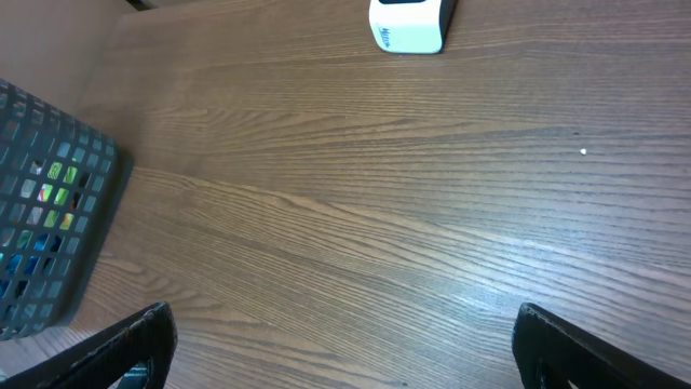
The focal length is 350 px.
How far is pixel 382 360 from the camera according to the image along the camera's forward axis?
1.160 ft

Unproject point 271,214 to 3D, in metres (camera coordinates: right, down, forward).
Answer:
(-0.095, 0.029, 0.474)

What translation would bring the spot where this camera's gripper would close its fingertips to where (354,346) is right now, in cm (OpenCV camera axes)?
(1.4, 12.8, 27.6)

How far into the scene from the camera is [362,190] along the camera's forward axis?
1.386ft

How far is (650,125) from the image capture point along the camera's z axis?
0.312m

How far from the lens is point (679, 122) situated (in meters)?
0.303

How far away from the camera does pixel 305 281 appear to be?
1.379 feet

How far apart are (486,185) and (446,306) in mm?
129

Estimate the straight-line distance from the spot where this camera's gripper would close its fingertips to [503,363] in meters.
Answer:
0.281

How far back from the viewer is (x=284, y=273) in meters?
0.436

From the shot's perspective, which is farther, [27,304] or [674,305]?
[27,304]

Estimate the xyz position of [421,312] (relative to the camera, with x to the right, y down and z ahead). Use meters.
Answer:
(0.080, 0.121, 0.351)

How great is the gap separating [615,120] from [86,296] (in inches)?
31.09

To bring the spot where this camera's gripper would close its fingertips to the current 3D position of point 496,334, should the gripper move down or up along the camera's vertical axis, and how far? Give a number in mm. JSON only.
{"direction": "down", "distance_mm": 94}

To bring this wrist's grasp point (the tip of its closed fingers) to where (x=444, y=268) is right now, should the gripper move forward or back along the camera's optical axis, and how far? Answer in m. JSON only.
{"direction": "forward", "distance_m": 0.259}

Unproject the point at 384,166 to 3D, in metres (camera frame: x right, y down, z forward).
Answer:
(0.051, -0.031, 0.419)

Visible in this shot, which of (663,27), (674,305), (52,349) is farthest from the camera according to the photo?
(52,349)

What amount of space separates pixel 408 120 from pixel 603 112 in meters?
0.193

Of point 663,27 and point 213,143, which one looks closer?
point 663,27

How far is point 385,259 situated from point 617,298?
204 millimetres

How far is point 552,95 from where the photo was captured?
14.08 inches

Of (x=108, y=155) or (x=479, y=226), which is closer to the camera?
(x=479, y=226)

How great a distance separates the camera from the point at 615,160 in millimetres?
315

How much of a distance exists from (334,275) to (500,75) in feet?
0.964

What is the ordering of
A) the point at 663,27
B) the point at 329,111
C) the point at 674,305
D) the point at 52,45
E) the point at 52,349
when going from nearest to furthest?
the point at 674,305
the point at 663,27
the point at 329,111
the point at 52,349
the point at 52,45

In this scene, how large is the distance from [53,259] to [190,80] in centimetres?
37.6

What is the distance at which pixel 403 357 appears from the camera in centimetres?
34.6
